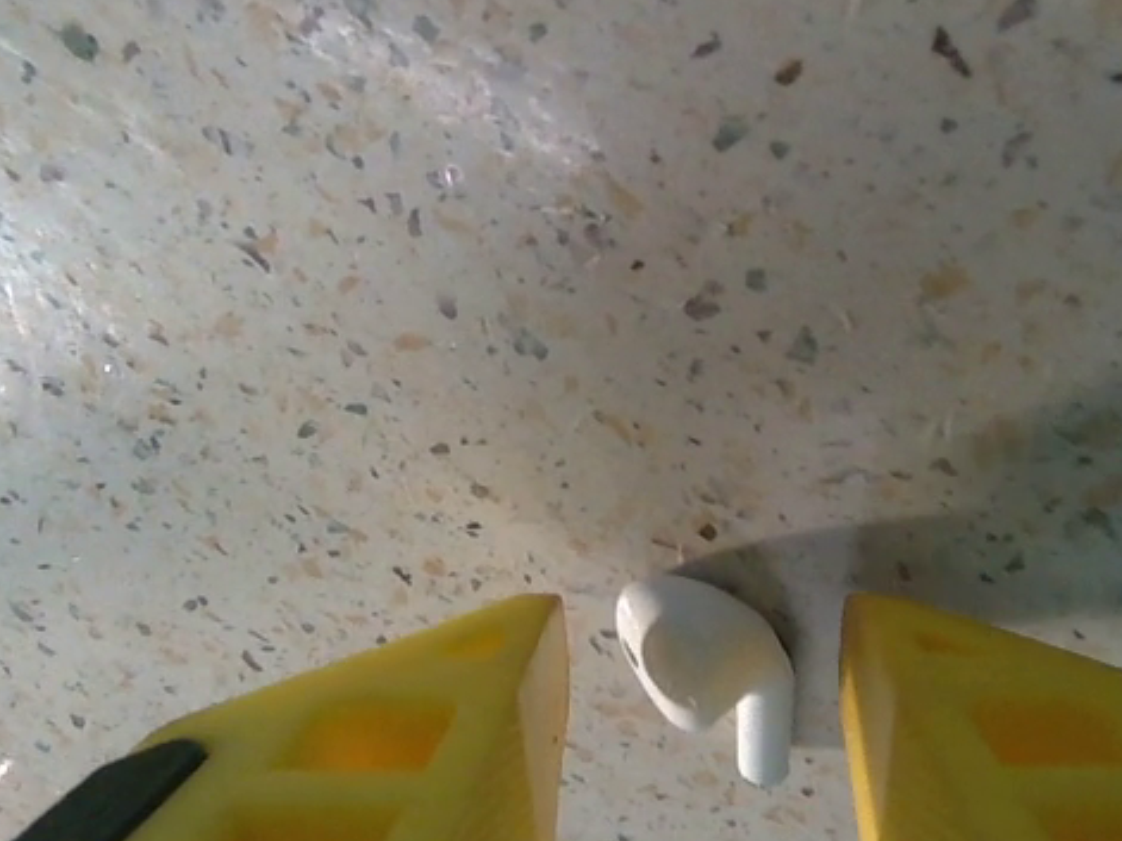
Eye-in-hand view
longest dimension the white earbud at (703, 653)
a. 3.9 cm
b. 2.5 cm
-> b
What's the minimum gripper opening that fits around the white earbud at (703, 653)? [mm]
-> 14 mm
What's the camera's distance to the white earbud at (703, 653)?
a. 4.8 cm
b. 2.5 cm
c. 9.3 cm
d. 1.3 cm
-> c
